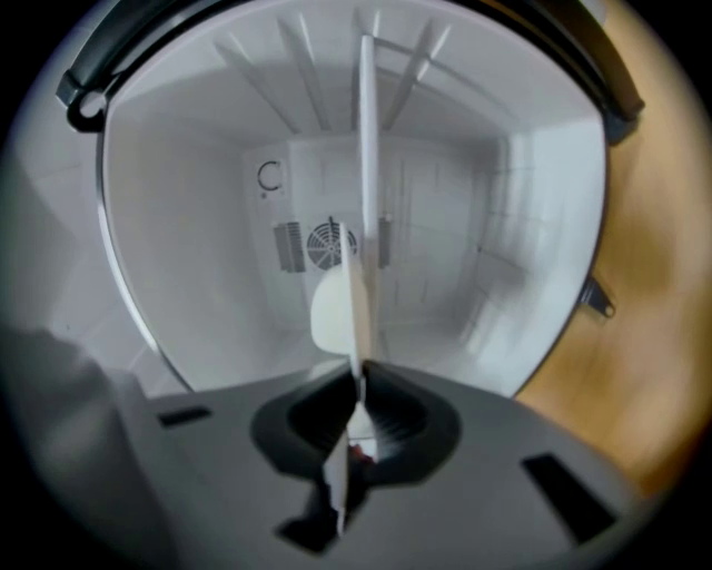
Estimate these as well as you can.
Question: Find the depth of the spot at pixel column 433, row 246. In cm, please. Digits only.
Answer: 27.3

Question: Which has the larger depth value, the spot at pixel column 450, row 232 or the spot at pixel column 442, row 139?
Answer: spot at pixel column 450, row 232

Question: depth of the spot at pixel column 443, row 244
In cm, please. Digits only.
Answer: 27.2

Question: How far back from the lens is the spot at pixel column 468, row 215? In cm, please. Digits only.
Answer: 25.1

